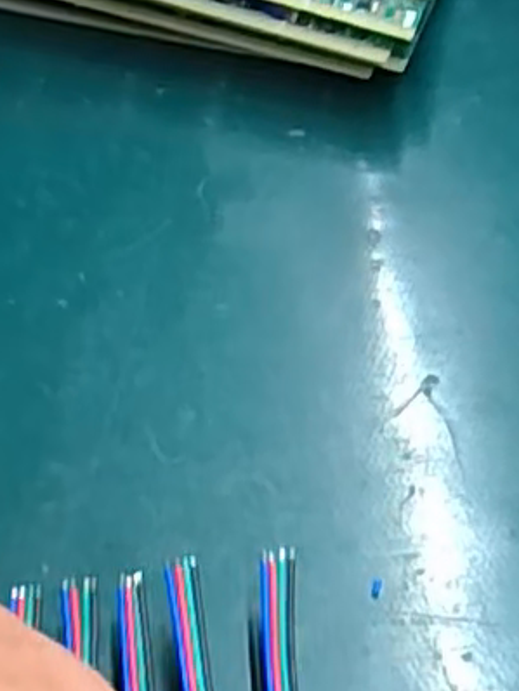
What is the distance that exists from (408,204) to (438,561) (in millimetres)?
112

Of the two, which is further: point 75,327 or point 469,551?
point 75,327

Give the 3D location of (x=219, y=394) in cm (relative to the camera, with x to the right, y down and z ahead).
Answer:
(-1.0, 1.2, 25.2)

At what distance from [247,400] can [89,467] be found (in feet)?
0.134

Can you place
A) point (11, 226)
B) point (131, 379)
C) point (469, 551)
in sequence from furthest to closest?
1. point (11, 226)
2. point (131, 379)
3. point (469, 551)

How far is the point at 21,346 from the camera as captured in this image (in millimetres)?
263

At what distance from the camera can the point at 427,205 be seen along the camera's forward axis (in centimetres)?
29.2

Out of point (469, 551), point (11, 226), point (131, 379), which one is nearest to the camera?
point (469, 551)

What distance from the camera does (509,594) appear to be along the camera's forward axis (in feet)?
0.720

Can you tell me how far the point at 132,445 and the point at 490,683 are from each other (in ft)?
0.313

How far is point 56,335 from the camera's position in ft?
0.869

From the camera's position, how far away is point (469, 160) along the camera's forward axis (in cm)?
30.3

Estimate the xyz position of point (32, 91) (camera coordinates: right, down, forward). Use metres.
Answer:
(-0.073, -0.082, 0.331)

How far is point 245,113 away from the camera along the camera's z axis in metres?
0.318

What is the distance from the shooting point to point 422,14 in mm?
313

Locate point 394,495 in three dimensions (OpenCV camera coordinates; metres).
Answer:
(0.031, 0.034, 0.233)

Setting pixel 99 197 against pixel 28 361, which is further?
pixel 99 197

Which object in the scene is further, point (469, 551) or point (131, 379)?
point (131, 379)

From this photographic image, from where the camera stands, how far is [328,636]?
21.3 centimetres

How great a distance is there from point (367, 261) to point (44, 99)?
0.122m

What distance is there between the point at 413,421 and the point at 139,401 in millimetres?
66

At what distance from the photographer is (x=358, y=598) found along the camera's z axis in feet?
0.716

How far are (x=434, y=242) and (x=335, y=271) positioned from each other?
1.19 inches
